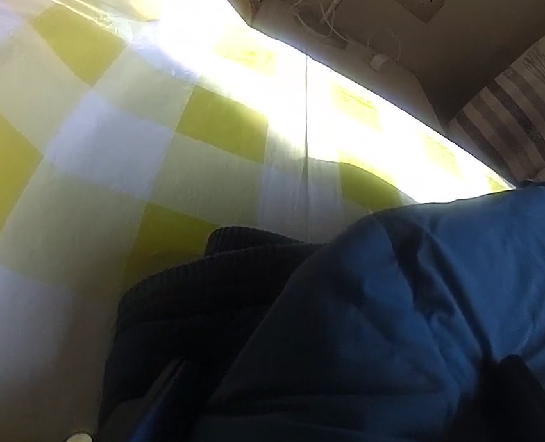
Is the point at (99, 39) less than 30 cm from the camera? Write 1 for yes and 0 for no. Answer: 1
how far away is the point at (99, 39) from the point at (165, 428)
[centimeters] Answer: ~22.3 cm
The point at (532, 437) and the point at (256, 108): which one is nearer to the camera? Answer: The point at (532, 437)
